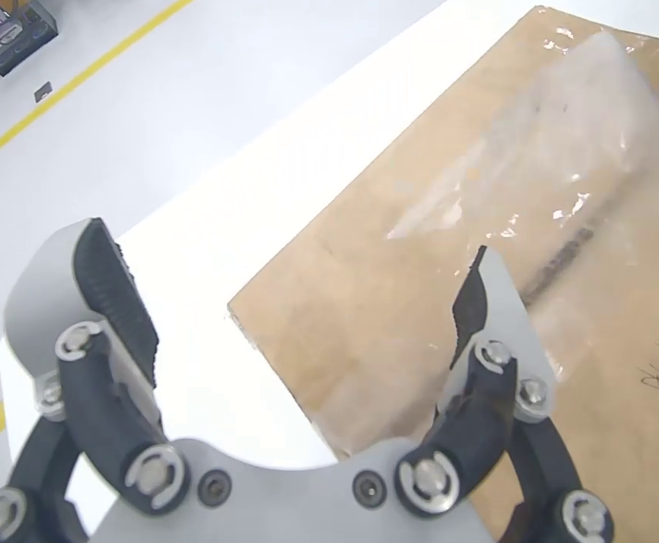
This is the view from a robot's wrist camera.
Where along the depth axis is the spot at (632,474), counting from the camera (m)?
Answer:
approximately 0.164 m
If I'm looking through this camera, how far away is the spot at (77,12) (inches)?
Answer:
approximately 76.4 in
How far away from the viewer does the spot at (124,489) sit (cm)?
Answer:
approximately 5.8 cm
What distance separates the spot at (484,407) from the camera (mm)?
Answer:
approximately 78 mm
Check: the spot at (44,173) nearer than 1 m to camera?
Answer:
no
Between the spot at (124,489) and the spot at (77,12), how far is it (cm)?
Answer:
approximately 296.1 cm
